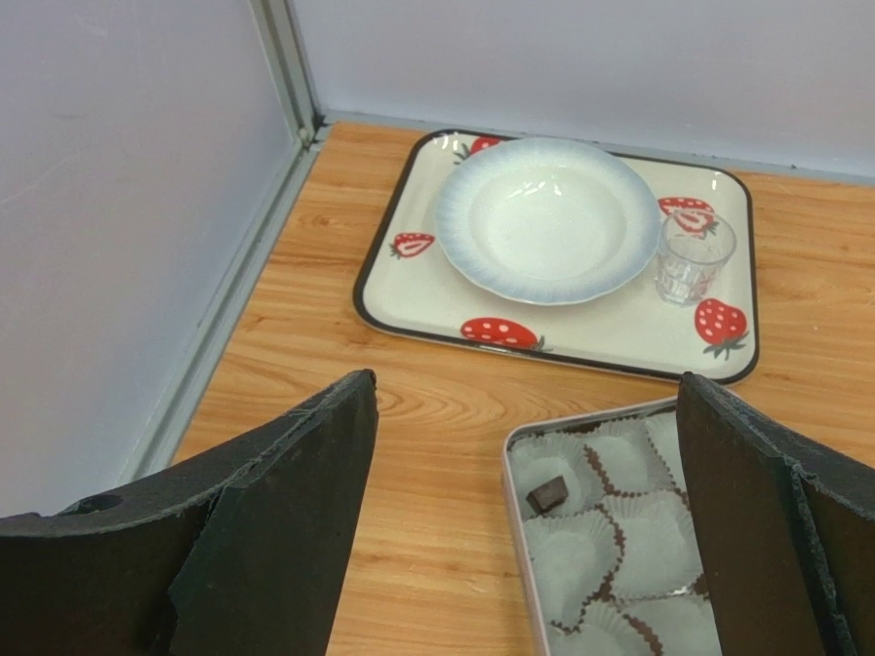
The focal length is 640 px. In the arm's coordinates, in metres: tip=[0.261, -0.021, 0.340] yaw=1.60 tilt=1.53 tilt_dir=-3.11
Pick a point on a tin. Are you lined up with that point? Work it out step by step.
Tin: pixel (511, 458)
Going straight down, the gripper lands at: (504, 646)
Error right in the image: about 0.000 m
Error up in the image: about 0.119 m
Image right, in the arm's axes = (cos(yaw), sin(yaw)) = (cos(1.60), sin(1.60)) = (-0.029, 1.000)
Image up, in the arm's axes = (-sin(yaw), cos(yaw)) = (-1.000, -0.029)
Move = error right * image right + error up * image up = 0.000 * (-0.029, 1.000) + 0.119 * (-1.000, -0.029) = (-0.119, -0.003) m
Target = tip + move = (0.261, -0.021) + (-0.119, -0.003) = (0.142, -0.024) m
Length of the move = sqrt((-0.119)^2 + (-0.003)^2) = 0.119 m
Lined up (within 0.02 m)? 0.119 >= 0.02, so no
